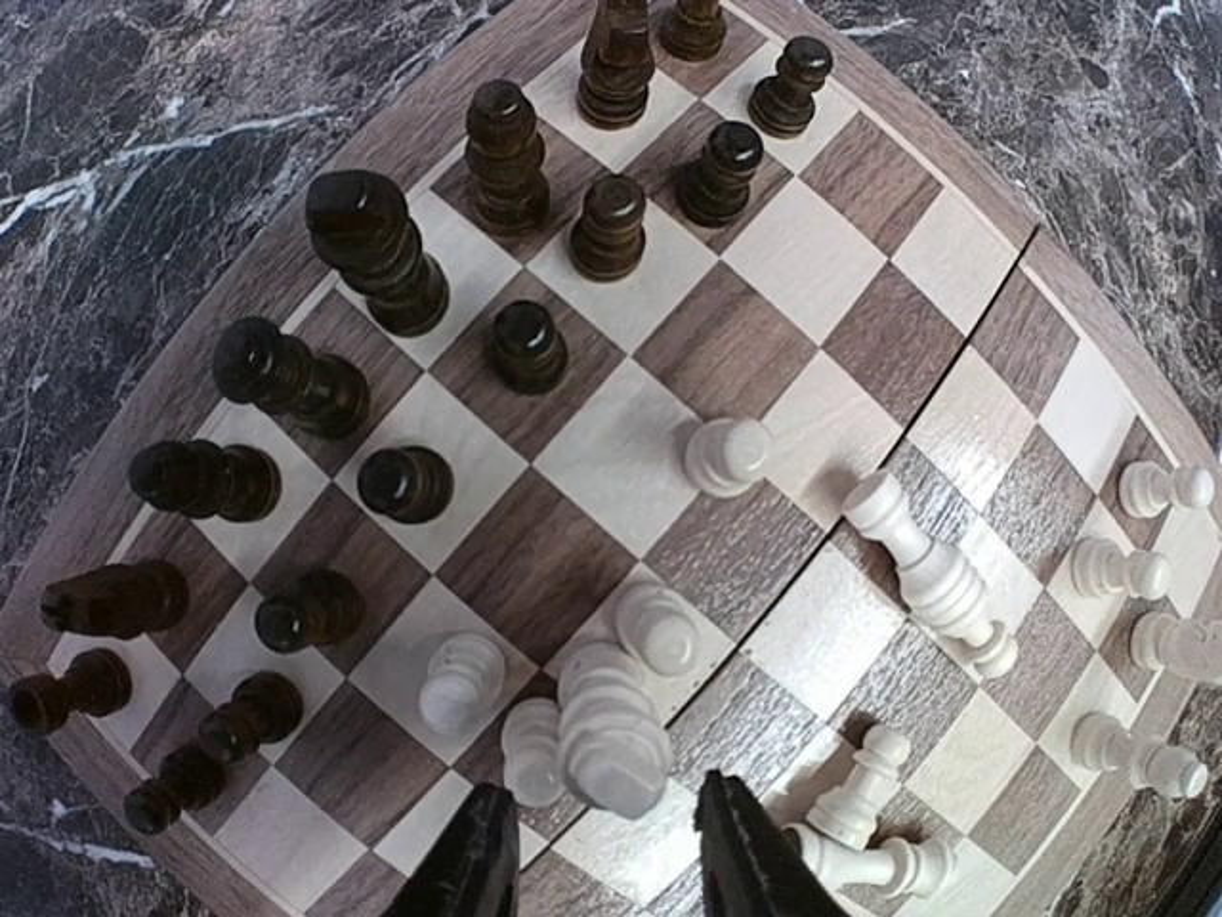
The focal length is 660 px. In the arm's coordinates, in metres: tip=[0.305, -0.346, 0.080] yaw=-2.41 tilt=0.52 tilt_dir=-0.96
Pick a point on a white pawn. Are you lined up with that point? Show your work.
White pawn: pixel (728, 453)
Going straight down, the gripper lands at: (597, 735)
Error right in the picture ~ 0.022 m
Error up in the picture ~ 0.056 m
Picture right, in the arm's axes = (cos(yaw), sin(yaw)) = (cos(-2.41), sin(-2.41)) = (-0.744, -0.668)
Picture up, in the arm's axes = (-sin(yaw), cos(yaw)) = (0.668, -0.744)
Move = error right * picture right + error up * picture up = 0.022 * (-0.744, -0.668) + 0.056 * (0.668, -0.744) = (0.021, -0.056) m
New position = tip + move = (0.305, -0.346) + (0.021, -0.056) = (0.326, -0.402) m
Length of the move = sqrt(0.021**2 + (-0.056)**2) = 0.060 m
Lined up (within 0.02 m)? 0.060 >= 0.02, so no
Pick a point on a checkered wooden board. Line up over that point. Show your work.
Checkered wooden board: pixel (863, 316)
Going straight down, the gripper lands at: (597, 735)
Error right in the picture ~ 0.063 m
Error up in the picture ~ 0.090 m
Picture right, in the arm's axes = (cos(yaw), sin(yaw)) = (cos(-2.41), sin(-2.41)) = (-0.744, -0.668)
Picture up, in the arm's axes = (-sin(yaw), cos(yaw)) = (0.668, -0.744)
Move = error right * picture right + error up * picture up = 0.063 * (-0.744, -0.668) + 0.090 * (0.668, -0.744) = (0.013, -0.109) m
New position = tip + move = (0.305, -0.346) + (0.013, -0.109) = (0.318, -0.455) m
Length of the move = sqrt(0.013**2 + (-0.109)**2) = 0.110 m
Lined up already (within 0.02 m)? 0.110 >= 0.02, so no
